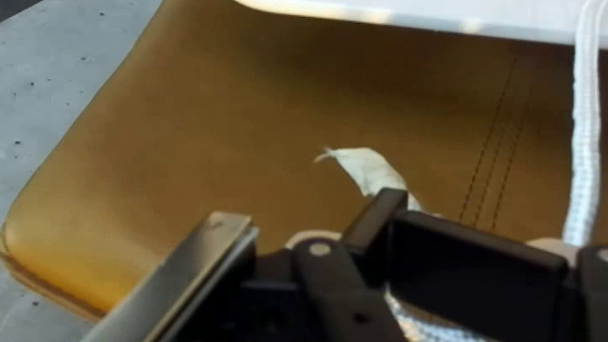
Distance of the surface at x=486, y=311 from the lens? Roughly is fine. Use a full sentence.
The distance from the camera to the surface at x=486, y=311 is 0.14 m.

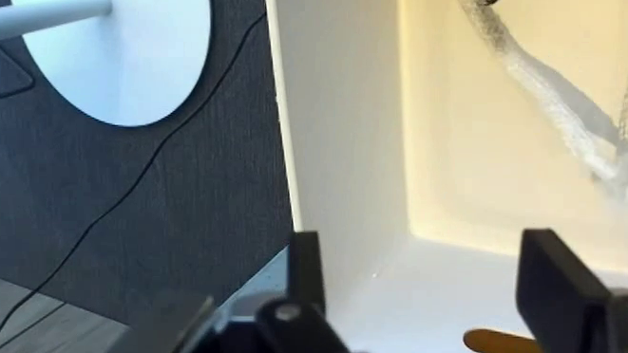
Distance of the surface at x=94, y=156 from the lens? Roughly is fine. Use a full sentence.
The distance from the camera to the surface at x=94, y=156 is 1.79 m.

